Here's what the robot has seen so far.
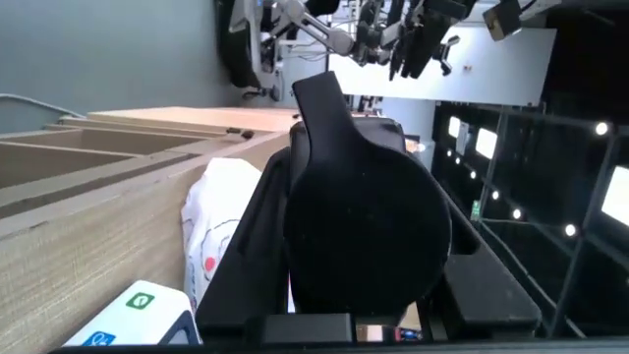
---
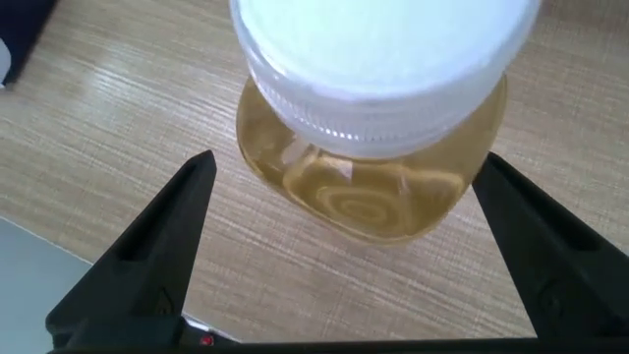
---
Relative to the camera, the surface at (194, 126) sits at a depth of 23.6 cm.
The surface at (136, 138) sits 23.9 cm from the camera.
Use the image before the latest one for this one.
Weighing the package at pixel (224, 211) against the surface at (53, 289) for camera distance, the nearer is the surface at (53, 289).
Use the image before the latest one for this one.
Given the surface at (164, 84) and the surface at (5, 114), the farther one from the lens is the surface at (164, 84).
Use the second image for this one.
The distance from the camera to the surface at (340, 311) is 19.5 cm.
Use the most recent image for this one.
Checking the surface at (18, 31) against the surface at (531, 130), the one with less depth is the surface at (531, 130).
